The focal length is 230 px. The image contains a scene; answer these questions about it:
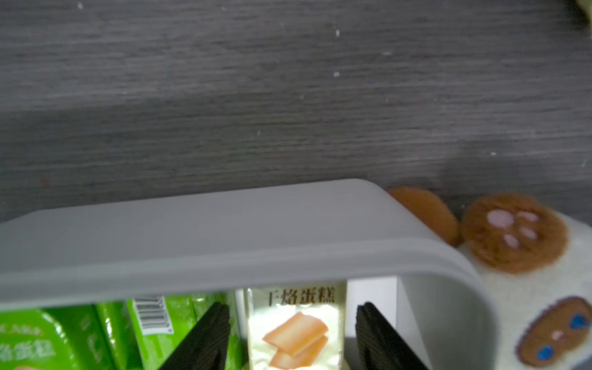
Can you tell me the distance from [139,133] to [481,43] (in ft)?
0.479

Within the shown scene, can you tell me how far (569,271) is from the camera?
7.8 centimetres

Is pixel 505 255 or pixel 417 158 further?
pixel 417 158

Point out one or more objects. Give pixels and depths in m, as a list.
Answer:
- cream-yellow cookie packet (297, 330): 0.105 m
- brown-and-white plush toy (536, 295): 0.080 m

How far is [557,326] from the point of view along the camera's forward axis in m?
0.081

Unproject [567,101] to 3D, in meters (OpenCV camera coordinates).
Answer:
(0.115, -0.033, 0.095)

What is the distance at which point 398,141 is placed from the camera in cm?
10.1

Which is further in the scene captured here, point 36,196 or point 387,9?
point 36,196

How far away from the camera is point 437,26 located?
8.9cm

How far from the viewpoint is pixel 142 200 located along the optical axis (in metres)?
0.107

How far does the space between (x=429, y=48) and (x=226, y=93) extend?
84 mm

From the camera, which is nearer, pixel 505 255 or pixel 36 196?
pixel 505 255

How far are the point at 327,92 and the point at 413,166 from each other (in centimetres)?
4.9

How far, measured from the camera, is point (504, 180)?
4.12 inches

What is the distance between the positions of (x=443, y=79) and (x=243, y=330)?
14.1 centimetres

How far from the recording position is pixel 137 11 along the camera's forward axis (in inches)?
3.51

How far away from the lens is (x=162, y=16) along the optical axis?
89mm

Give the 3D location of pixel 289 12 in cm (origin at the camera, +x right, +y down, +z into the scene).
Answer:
(-0.2, -6.2, 8.9)
